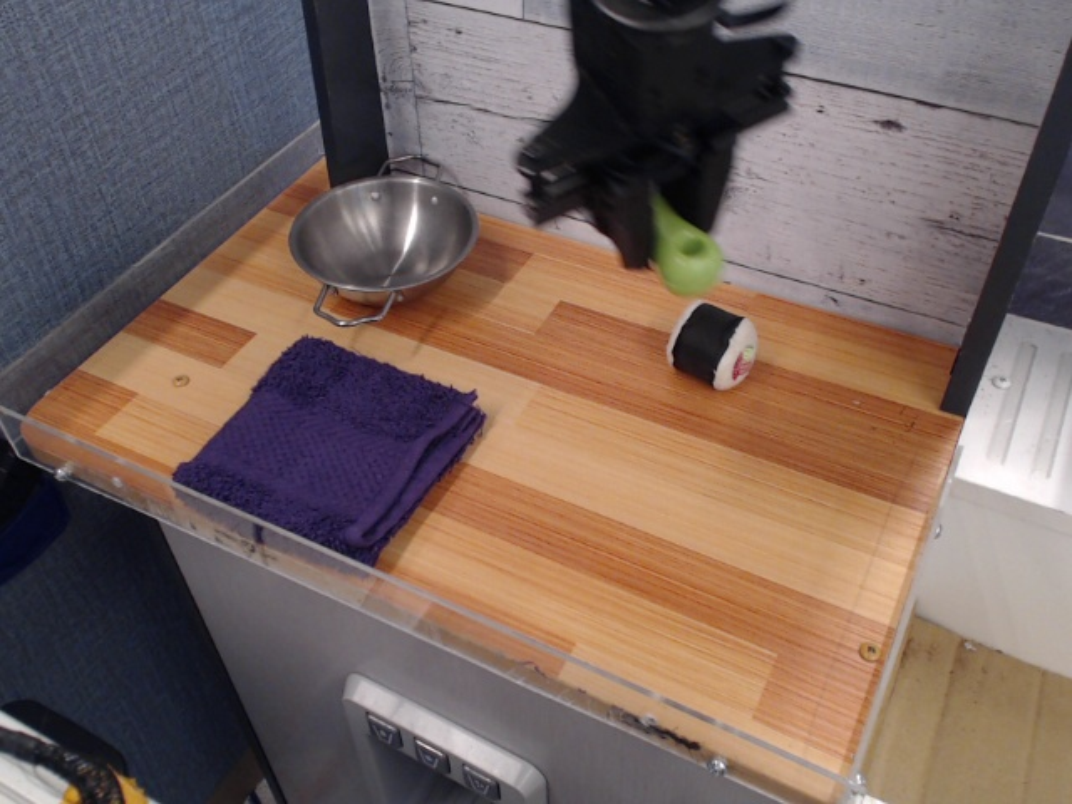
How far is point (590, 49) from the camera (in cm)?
32.8
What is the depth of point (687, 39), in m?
0.301
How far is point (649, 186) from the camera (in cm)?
34.1
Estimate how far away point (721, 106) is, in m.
0.344
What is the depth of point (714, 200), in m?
0.366
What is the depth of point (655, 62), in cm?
30.2
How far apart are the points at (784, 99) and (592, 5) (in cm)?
8.5
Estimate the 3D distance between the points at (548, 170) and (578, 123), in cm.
2.1
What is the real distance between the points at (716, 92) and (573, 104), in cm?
4.6
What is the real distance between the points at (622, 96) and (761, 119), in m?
0.064
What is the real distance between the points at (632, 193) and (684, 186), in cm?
4.2
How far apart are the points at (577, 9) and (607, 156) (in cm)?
4.7
